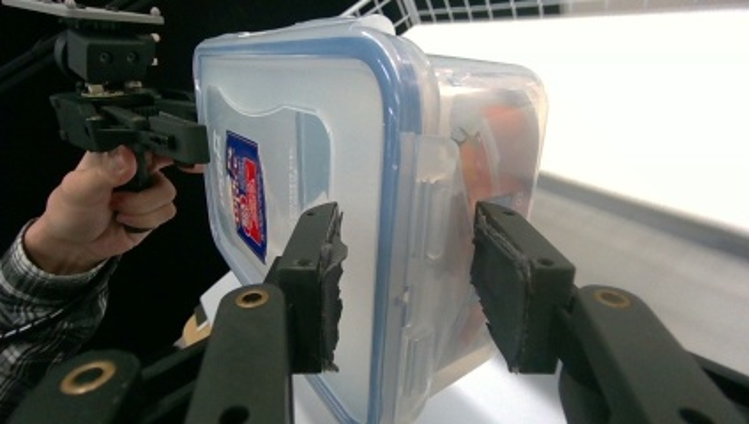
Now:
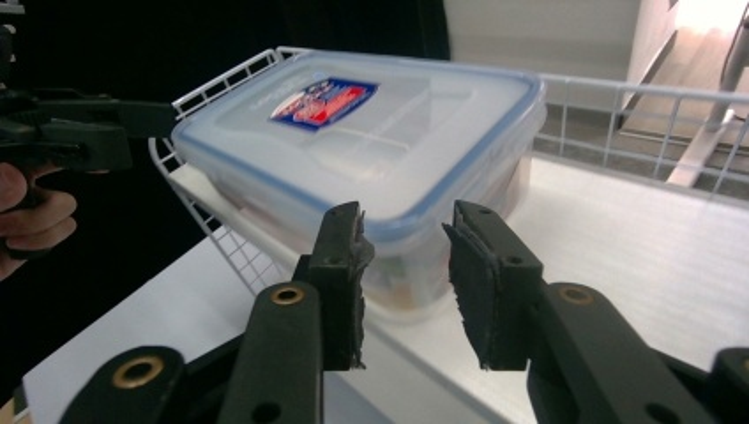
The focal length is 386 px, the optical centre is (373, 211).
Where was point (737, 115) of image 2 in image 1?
out of view
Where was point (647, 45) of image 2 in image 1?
out of view
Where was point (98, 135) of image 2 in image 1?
moved
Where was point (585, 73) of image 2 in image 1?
out of view
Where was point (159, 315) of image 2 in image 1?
hidden
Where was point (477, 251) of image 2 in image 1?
on the gripper
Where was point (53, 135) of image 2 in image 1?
moved
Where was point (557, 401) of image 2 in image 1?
on the gripper
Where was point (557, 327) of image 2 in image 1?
on the gripper
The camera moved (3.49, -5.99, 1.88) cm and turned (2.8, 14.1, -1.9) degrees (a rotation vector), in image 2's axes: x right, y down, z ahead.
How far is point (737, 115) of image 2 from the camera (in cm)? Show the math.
In image 1: out of view, so can't triangulate
Estimated depth ~ 140.6 cm
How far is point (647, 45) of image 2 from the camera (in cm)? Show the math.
In image 1: out of view, so can't triangulate
Estimated depth ~ 150.4 cm
